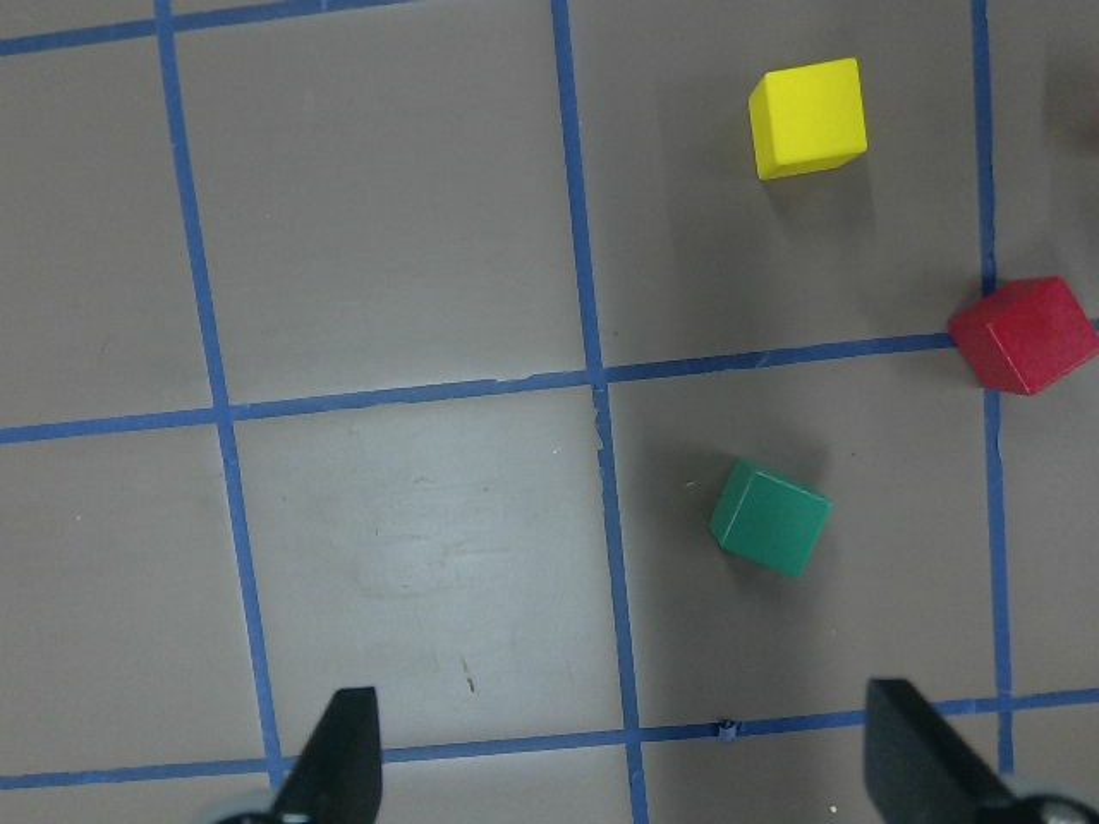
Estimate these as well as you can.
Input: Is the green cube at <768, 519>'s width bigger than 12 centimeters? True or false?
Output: false
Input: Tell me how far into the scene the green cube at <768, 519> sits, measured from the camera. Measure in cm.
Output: 45.2 centimeters
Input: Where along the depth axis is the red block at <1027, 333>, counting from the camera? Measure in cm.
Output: 43.7 centimeters
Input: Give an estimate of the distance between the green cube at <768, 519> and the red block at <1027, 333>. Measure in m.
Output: 0.174 meters
